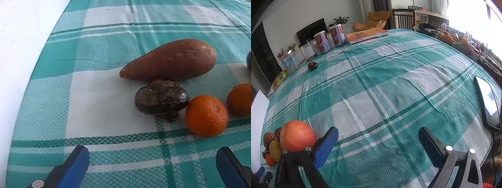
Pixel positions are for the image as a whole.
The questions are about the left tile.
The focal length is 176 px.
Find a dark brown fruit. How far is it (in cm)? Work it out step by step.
Pixel: (161, 98)
Edges: (137, 91), (188, 105)
Size in the image = sqrt((188 - 137)**2 + (105 - 91)**2) = 53 px
Physical size ~ 4.0 cm
Depth = focal length * physical size / size in the image = 176 * 4.0 / 53 = 13.3 cm
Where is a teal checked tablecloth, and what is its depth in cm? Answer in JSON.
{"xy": [142, 5], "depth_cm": 28.7}
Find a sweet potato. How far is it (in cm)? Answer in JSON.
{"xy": [170, 63], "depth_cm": 14.9}
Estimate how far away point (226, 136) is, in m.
0.14
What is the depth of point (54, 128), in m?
0.13
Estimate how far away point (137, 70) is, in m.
0.15
